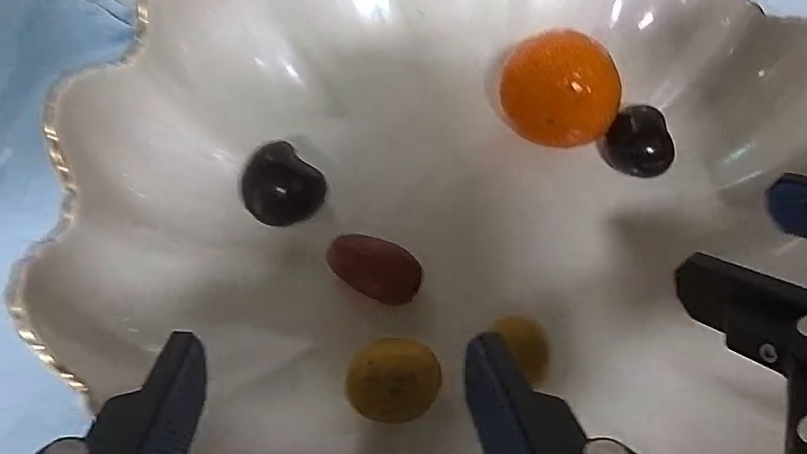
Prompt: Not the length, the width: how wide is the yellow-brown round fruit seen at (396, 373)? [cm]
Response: 2.8

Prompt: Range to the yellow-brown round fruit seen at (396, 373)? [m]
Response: 0.155

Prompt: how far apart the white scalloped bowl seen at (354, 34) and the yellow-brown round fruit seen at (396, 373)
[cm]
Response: 13.7

